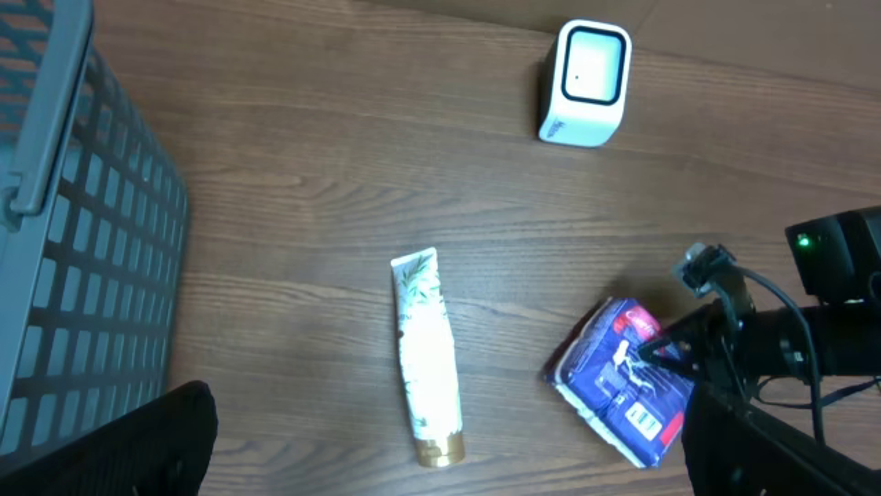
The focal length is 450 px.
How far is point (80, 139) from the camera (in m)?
0.259
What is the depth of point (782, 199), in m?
0.604
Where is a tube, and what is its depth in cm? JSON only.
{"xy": [427, 350], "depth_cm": 44.0}
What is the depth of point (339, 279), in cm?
49.1
